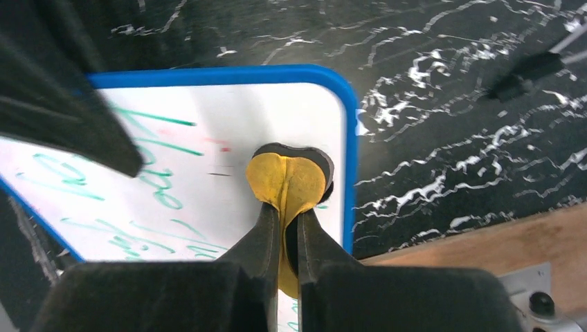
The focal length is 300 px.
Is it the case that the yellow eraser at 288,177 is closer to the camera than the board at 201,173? yes
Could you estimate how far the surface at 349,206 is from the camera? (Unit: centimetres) about 14.9 centimetres
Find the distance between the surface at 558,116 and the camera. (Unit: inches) about 13.9 inches
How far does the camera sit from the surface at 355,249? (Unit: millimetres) about 344 millimetres
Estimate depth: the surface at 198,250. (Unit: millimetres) about 201 millimetres
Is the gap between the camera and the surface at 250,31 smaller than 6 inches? no
